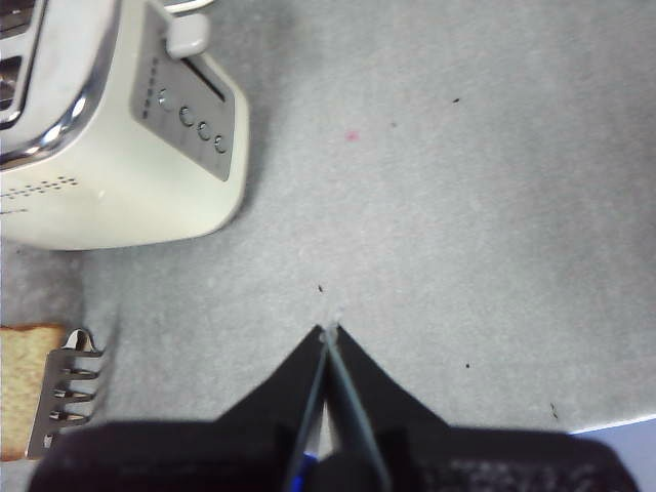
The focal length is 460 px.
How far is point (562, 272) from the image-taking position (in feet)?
1.029

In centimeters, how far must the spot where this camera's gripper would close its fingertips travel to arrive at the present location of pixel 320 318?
23.1

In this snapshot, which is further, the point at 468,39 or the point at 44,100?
the point at 468,39

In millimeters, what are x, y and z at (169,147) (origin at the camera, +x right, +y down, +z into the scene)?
(-110, -65, 307)

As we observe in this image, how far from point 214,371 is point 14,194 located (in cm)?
19.2

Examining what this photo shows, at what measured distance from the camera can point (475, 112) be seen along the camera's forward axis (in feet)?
1.196

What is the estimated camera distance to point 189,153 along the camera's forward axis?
324 mm

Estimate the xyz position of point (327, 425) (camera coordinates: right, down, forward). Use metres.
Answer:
(-0.006, 0.117, 0.299)

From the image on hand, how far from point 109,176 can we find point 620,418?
0.347m

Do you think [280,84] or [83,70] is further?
[280,84]

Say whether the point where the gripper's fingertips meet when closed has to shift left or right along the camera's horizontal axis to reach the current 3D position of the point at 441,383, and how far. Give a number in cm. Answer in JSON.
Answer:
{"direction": "right", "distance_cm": 7.3}

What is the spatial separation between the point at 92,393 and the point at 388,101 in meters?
0.365

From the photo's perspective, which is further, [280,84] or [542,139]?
[280,84]

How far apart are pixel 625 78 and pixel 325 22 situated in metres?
0.258

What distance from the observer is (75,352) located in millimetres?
400

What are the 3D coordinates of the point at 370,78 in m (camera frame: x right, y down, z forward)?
(0.030, -0.145, 0.404)

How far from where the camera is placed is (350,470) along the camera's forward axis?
7.6cm

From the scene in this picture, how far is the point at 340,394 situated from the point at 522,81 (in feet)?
1.092

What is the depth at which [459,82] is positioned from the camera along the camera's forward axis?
376 millimetres

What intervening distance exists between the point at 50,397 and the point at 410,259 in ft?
1.014

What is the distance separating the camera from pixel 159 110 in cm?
29.6

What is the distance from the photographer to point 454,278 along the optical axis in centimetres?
33.6

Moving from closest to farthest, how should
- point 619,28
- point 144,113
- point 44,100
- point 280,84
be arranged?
point 44,100, point 144,113, point 619,28, point 280,84

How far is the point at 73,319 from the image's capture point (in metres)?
0.444

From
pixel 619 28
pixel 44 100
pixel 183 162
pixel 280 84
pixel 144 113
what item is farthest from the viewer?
pixel 280 84

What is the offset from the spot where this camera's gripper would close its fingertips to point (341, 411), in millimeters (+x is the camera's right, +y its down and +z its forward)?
(1, 11, -32)

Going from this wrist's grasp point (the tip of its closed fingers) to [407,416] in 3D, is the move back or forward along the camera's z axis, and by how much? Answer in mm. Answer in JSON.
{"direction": "back", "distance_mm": 50}
